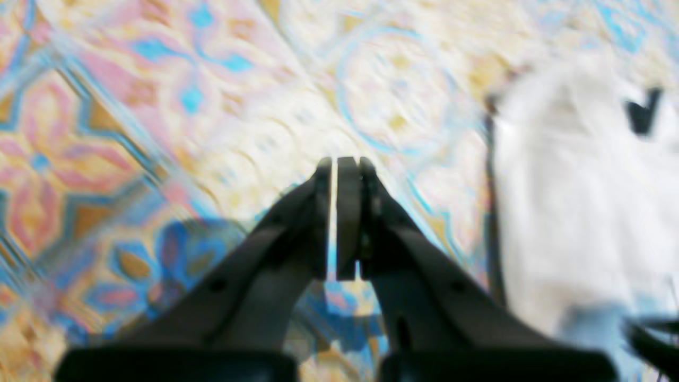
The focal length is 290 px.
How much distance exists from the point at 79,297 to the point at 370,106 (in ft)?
0.609

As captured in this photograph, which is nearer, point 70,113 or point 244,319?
point 244,319

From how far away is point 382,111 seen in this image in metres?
0.188

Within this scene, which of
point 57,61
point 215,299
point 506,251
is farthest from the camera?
point 506,251

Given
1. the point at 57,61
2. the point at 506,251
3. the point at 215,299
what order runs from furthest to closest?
the point at 506,251 > the point at 57,61 > the point at 215,299

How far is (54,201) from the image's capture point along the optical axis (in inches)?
5.34

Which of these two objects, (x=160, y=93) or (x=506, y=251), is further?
(x=506, y=251)

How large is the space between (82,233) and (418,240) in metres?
0.159

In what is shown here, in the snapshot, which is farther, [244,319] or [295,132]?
[295,132]

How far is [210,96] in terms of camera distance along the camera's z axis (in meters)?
0.157

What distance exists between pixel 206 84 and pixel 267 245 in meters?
0.123

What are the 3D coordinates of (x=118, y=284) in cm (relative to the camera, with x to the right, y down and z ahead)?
(-11.3, 4.5, 14.2)

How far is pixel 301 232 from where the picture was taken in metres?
0.087

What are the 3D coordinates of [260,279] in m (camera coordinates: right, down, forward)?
(-0.020, 0.020, 0.068)

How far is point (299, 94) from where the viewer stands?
6.79 inches

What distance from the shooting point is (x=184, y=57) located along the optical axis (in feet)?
0.506

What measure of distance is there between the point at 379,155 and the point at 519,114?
0.124 metres

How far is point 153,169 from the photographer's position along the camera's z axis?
14.8 cm

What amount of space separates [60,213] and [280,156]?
0.108 metres

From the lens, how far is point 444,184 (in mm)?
200

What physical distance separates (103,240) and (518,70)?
292mm

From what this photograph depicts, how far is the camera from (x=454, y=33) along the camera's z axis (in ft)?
0.680

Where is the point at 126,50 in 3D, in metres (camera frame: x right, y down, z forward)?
(-0.112, -0.074, 0.146)
